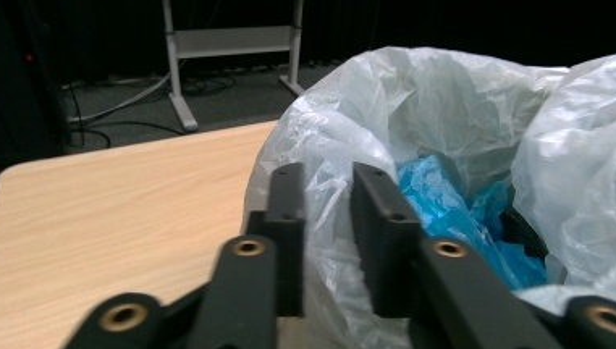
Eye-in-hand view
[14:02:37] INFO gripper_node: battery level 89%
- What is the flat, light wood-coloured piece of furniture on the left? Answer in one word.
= Table
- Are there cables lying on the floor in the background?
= Yes, some cables are on the floor.
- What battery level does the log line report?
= 89%
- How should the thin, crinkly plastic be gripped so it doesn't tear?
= Gently, without pulling hard
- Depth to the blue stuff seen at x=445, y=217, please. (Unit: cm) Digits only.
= 19.9
